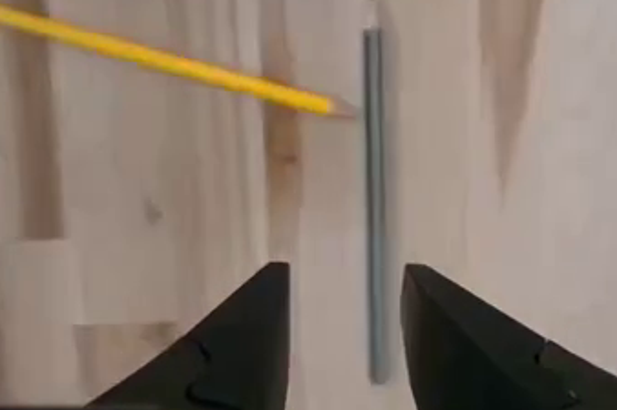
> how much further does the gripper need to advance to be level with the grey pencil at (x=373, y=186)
About 15.4 centimetres.
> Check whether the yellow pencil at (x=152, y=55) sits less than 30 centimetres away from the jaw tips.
Yes.
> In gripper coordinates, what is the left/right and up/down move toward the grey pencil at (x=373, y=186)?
To center the grey pencil at (x=373, y=186) on the tool axis, the gripper moves 2.2 centimetres to the right and 3.4 centimetres down.
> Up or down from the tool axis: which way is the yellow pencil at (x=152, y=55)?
In the gripper's own frame, pointing straight at the yellow pencil at (x=152, y=55) requires the gripper to move up.
